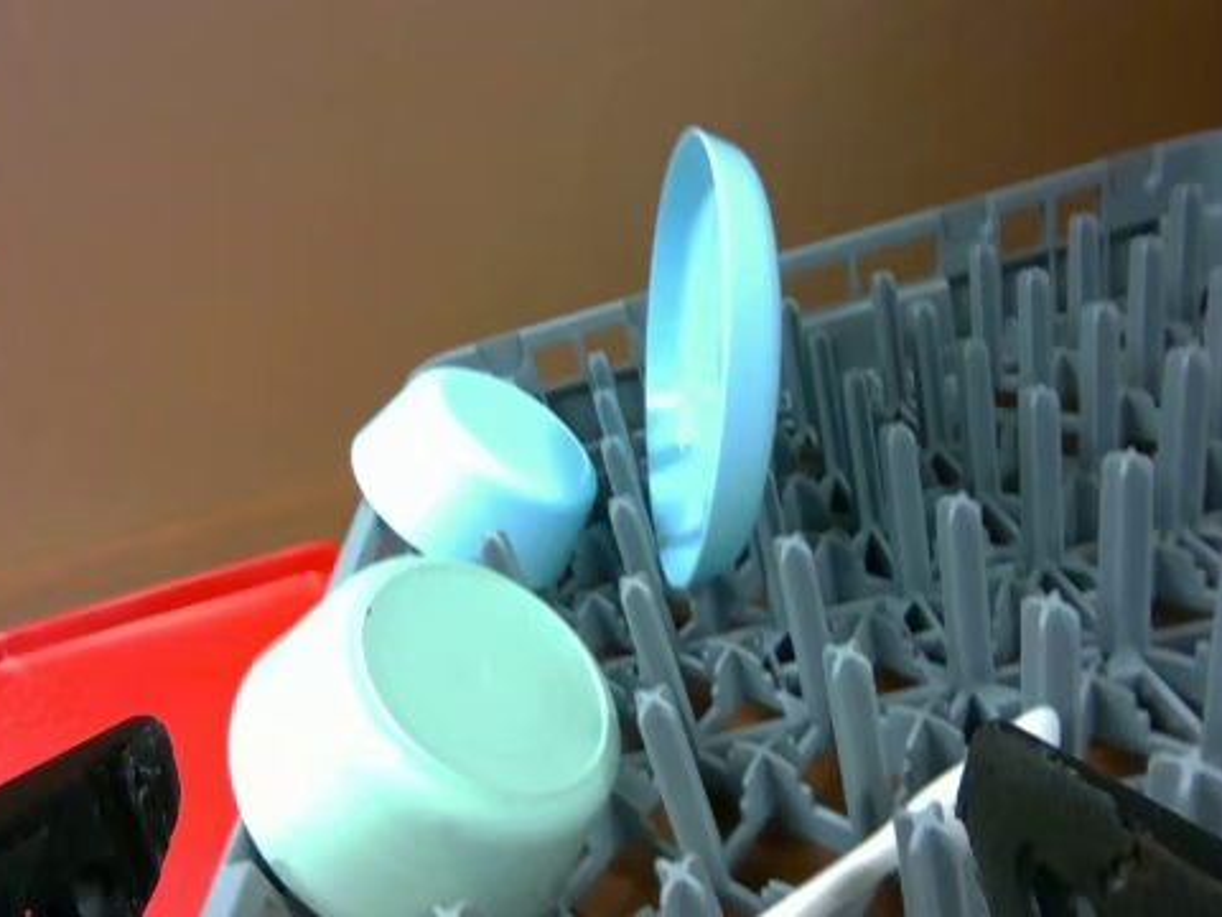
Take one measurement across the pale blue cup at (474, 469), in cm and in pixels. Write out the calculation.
True size: about 10.9 cm
Endpoints: (364, 428), (587, 513)
Apparent size = sqrt((587 - 364)^2 + (513 - 428)^2) = 239 px
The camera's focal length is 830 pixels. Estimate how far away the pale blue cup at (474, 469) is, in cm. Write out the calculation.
Distance = focal length * true size / apparent size = 830 * 10.9 / 239 = 37.9 cm
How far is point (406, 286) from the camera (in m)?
0.596
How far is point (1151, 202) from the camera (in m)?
0.474
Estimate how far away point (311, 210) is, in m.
0.572
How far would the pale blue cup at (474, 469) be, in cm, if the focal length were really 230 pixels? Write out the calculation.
Distance = focal length * true size / apparent size = 230 * 10.9 / 239 = 10.5 cm
